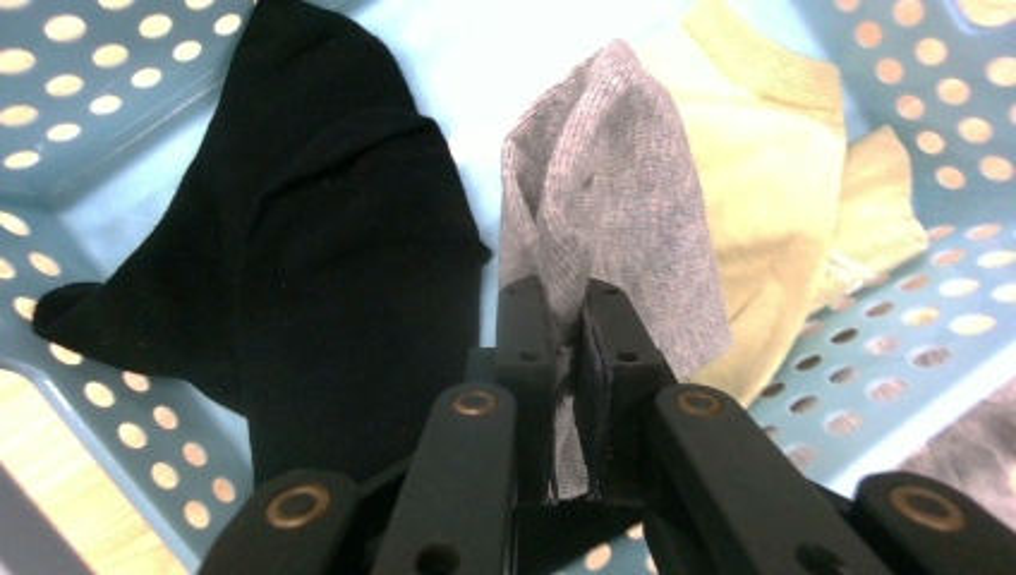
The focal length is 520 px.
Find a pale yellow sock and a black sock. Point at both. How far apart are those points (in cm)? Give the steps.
Pale yellow sock: pixel (791, 180), depth ~ 18.2 cm
Black sock: pixel (310, 262), depth ~ 17.4 cm
Gap in the image plane ~ 16.8 cm
Depth gap = 18.2 - 17.4 = 0.8 cm
Distance = sqrt(gap in the image plane**2 + depth gap**2) = sqrt(16.8**2 + 0.8**2) = 16.8 cm
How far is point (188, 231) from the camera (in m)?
0.17
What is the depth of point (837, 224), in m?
0.17
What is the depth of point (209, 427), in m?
0.18
